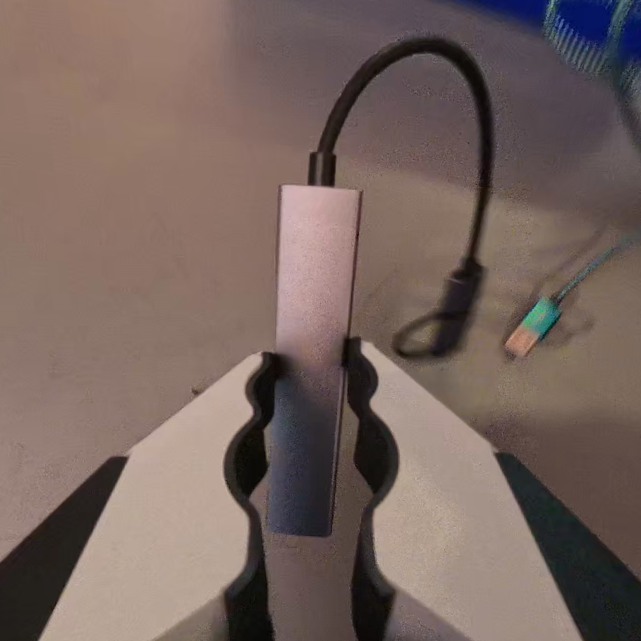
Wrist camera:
Q1. I'm trying to figure out if the surface at <140, 409> or the surface at <208, 525> is closer to the camera. Which? Use a full sentence.
A1. In the comparison between the surface at <140, 409> and the surface at <208, 525>, the closer to the camera is the surface at <208, 525>.

Q2. I want to know how far the surface at <126, 124> is from the camera. Roughly is fine. Use a full sentence.
A2. Seen from the camera, the surface at <126, 124> lies at a depth of 26 centimeters.

Q3. what depth is the surface at <326, 337> at
Roughly is fine. Use a full sentence.
A3. The surface at <326, 337> is at a depth of 15 centimeters.

Q4. Tell me the distance between the surface at <140, 409> and the surface at <498, 567>. Roughly is fine. Use a full sentence.
A4. The direct distance between the surface at <140, 409> and the surface at <498, 567> works out to 19 centimeters.

Q5. Quick one: the surface at <498, 567> nearer the lens than the surface at <343, 585>? Return a boolean.
A5. True

